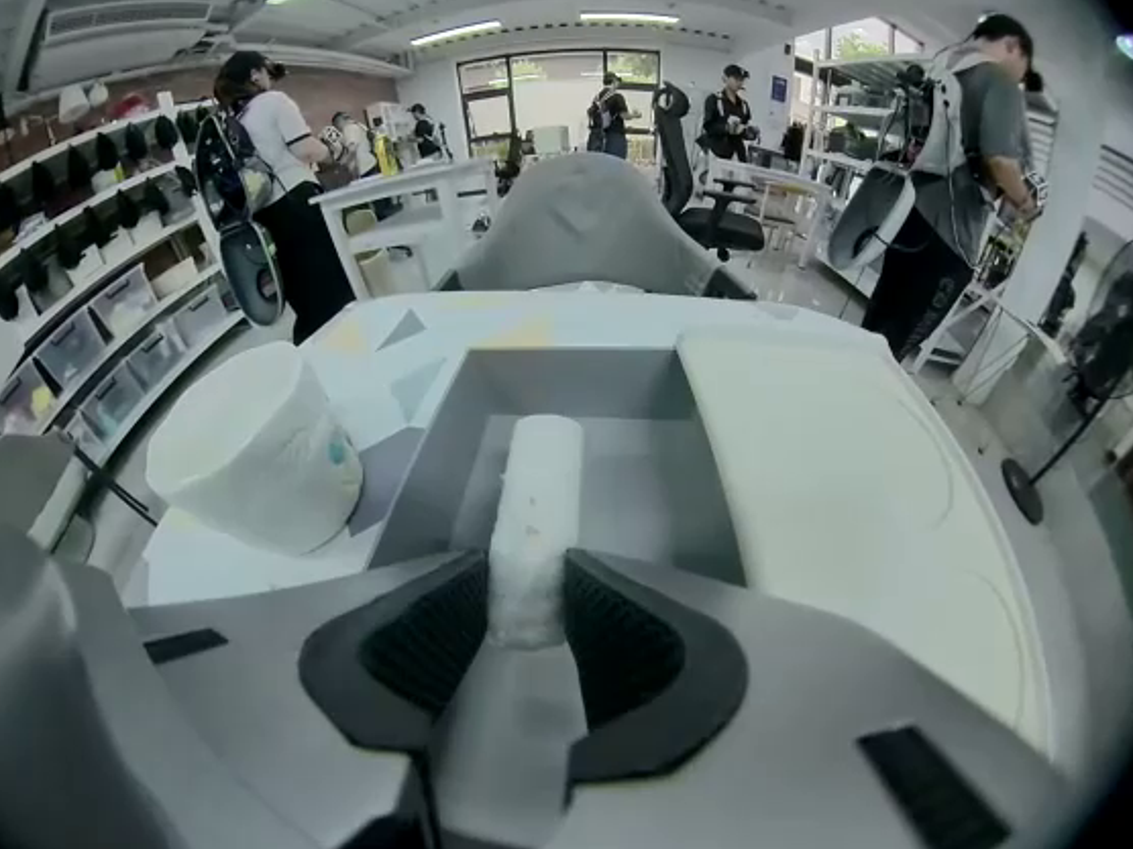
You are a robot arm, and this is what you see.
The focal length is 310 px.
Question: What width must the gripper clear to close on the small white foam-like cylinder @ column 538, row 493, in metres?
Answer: Approx. 0.031 m

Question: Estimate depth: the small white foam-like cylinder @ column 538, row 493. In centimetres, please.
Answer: Approx. 11.3 cm

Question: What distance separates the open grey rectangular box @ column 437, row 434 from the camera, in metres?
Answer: Approx. 0.154 m

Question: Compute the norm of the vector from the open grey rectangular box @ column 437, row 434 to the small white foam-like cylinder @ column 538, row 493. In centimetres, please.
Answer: Approx. 6.7 cm

